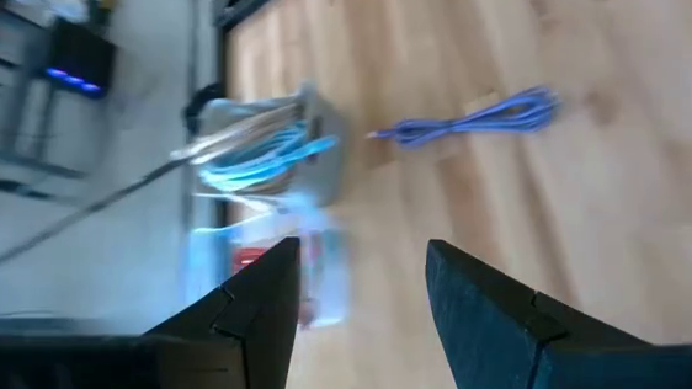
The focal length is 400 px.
Given 2 meters, is point <74, 268> nearer the camera than that?
No.

Is point <99, 179> farther from the camera than point <147, 238>?
Yes.

Could you check if point <76, 259> is closer to the camera than 5 meters?
Yes.

Estimate the distance that separates point <560, 190> and point <99, 179>. Answer in m.
3.26 meters.

depth of point <95, 44>
Answer in m.
3.15 meters.

